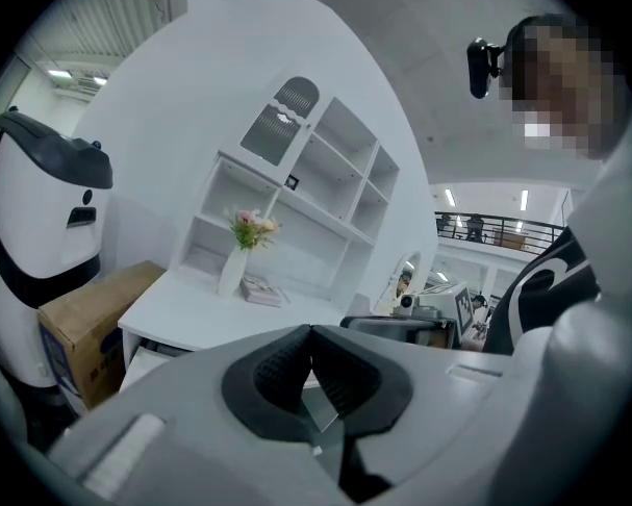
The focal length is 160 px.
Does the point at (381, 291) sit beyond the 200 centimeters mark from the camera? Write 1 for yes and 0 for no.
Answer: 0
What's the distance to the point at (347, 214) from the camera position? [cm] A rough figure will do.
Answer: 90 centimeters
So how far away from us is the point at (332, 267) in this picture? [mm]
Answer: 1230 millimeters
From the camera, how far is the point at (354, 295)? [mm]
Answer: 1051 millimeters
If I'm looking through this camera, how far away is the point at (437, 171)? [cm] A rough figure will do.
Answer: 427 centimeters
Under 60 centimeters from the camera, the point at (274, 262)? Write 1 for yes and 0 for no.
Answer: 0
